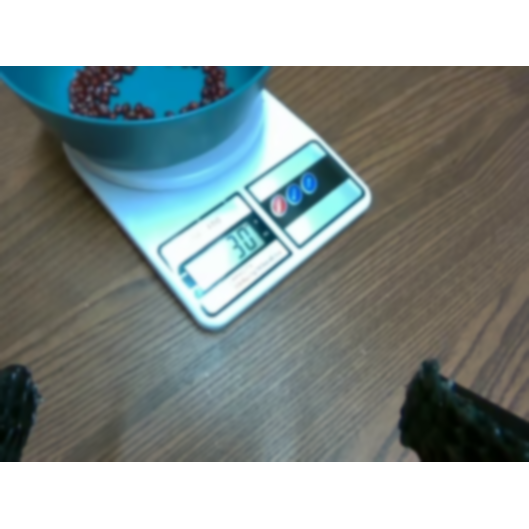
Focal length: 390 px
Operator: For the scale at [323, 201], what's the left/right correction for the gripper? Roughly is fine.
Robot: 0.07 m to the right, approximately.
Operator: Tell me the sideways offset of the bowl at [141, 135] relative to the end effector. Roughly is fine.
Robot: Looks like 0.04 m to the left.
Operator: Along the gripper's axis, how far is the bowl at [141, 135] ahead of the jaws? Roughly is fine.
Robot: About 0.13 m along the axis.
